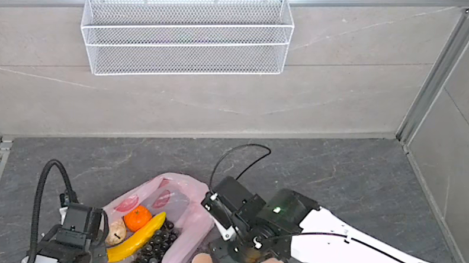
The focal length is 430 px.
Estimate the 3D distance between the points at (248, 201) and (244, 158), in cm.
57.1
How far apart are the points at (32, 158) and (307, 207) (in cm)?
85.1
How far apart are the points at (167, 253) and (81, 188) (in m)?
0.333
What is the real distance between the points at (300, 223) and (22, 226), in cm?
73.6
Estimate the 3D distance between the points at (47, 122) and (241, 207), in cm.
79.5
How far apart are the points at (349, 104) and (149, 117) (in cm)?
55.5
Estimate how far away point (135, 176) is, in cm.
114.6
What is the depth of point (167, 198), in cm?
108.1
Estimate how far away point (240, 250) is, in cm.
67.3
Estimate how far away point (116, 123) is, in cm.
125.0
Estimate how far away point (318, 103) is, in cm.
118.9
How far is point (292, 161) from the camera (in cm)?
118.3
